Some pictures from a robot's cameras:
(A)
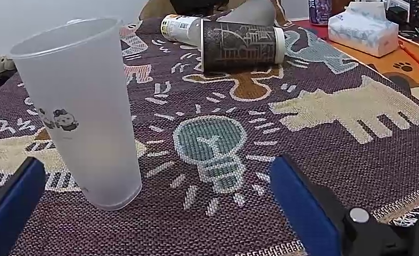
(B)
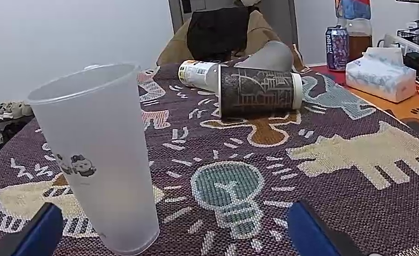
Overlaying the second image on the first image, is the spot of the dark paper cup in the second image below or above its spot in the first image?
below
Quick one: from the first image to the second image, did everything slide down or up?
down
